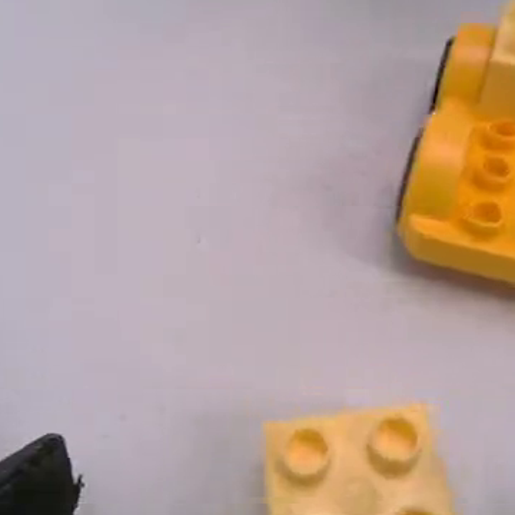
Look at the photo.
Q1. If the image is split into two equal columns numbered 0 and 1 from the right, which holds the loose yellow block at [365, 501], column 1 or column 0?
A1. Column 0.

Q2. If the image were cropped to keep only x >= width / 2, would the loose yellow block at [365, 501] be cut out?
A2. No.

